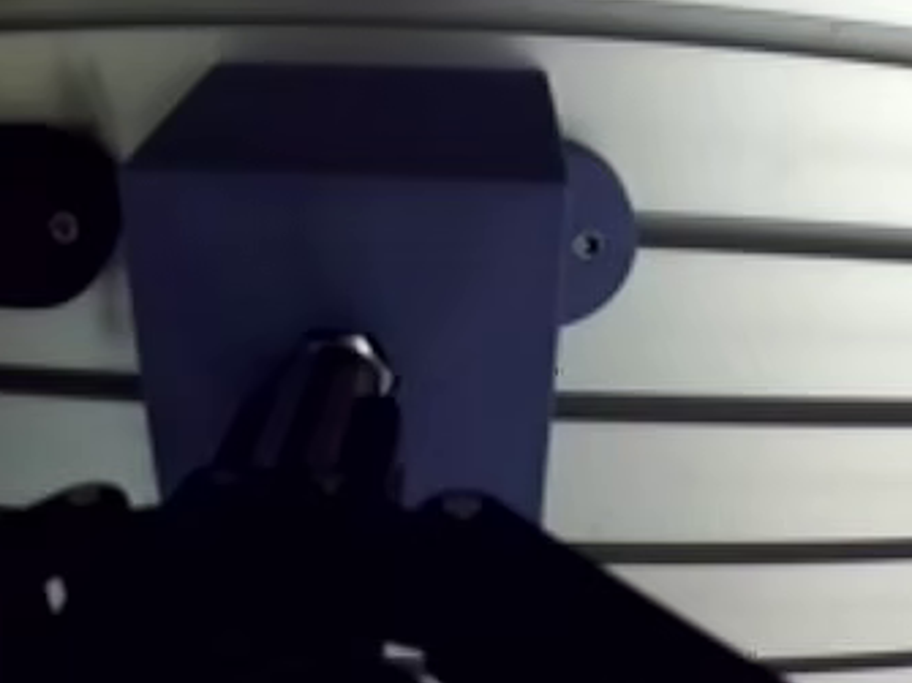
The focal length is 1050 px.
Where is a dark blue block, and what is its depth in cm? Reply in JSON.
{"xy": [344, 191], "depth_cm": 16.4}
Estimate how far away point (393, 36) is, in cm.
22.2
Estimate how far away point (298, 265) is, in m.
0.170
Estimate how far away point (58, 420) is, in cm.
26.6
